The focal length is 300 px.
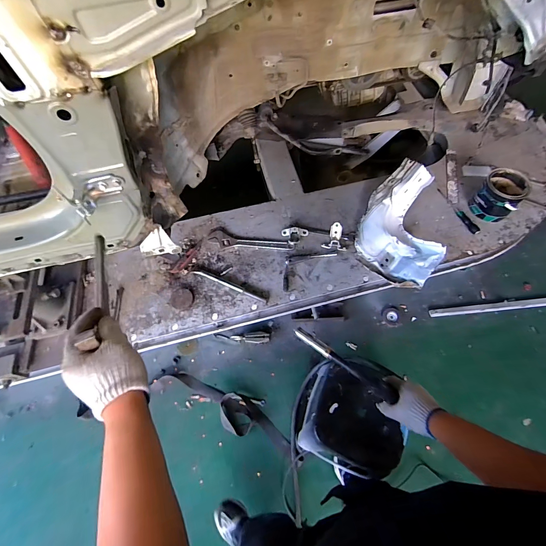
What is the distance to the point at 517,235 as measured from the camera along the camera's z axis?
46.50 inches

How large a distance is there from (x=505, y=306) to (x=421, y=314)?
0.46m

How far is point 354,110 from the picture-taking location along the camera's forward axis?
198.3cm

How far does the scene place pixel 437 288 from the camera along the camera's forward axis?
1.59 metres

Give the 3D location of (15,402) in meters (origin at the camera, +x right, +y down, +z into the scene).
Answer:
(-1.201, 0.598, 1.504)

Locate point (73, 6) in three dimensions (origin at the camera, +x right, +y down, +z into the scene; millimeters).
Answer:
(-258, -346, 380)

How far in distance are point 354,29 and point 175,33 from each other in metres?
0.54

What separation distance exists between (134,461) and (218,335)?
1251mm

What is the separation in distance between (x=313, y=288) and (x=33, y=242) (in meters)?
0.84

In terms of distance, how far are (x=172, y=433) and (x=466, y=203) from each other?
1672mm

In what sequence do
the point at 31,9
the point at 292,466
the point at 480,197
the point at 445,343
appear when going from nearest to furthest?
the point at 31,9, the point at 480,197, the point at 292,466, the point at 445,343

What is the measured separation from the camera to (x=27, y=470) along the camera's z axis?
1.44 meters

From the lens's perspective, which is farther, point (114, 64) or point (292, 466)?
point (292, 466)

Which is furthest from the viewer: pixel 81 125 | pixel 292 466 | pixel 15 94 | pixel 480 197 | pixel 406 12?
pixel 292 466

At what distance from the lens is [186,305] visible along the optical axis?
1.13m

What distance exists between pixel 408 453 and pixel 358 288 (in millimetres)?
755

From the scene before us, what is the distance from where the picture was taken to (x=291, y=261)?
118.0cm

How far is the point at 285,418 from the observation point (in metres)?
1.41

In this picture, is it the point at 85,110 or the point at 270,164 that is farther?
the point at 270,164

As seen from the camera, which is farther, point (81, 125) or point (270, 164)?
point (270, 164)

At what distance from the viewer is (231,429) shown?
1.40 m

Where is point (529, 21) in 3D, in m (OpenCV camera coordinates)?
(0.441, -0.433, 0.472)

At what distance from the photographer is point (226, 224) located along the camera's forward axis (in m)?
1.30
